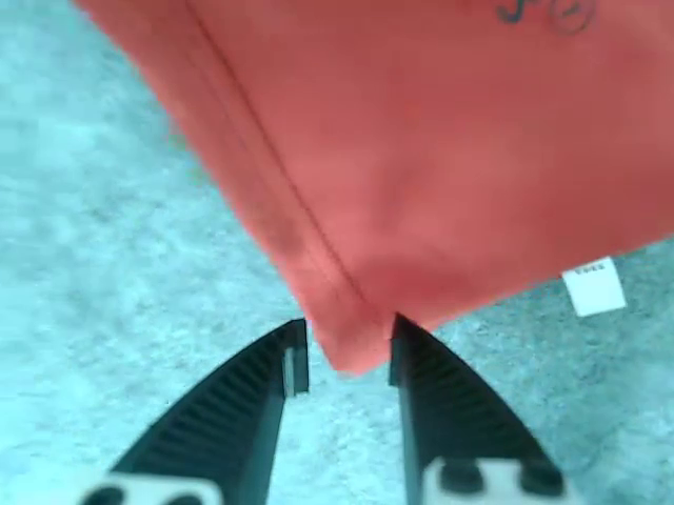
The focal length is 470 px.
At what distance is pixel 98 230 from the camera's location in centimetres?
13.6

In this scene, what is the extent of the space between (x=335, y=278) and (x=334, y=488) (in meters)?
0.116

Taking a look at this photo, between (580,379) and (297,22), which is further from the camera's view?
(580,379)

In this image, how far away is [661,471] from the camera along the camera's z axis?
0.237 meters

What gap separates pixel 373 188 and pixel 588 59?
65mm

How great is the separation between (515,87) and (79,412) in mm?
180

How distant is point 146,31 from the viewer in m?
0.109

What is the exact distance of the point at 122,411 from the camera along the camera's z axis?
0.576 feet

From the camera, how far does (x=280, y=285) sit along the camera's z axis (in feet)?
0.506

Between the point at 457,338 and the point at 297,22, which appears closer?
the point at 297,22

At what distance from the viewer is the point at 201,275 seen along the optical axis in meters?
0.148

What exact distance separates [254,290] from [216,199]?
3.4 centimetres

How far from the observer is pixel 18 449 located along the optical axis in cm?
18.0

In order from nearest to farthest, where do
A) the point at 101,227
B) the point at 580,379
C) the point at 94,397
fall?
the point at 101,227 < the point at 94,397 < the point at 580,379

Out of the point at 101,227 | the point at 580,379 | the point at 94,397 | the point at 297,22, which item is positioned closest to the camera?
the point at 297,22

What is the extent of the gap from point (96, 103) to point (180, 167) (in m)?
0.025

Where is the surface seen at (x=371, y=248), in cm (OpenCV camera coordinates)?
(1.1, -0.2, 14.5)

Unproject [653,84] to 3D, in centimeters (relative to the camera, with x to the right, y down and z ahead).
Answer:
(8.8, -4.7, 13.2)

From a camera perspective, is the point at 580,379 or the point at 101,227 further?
the point at 580,379

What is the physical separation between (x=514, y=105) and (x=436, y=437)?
0.090 metres

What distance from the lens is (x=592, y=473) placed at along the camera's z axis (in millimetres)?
230

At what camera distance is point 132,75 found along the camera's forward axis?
0.116 m

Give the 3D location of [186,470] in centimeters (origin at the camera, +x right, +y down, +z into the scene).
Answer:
(-2.5, 3.6, 8.0)
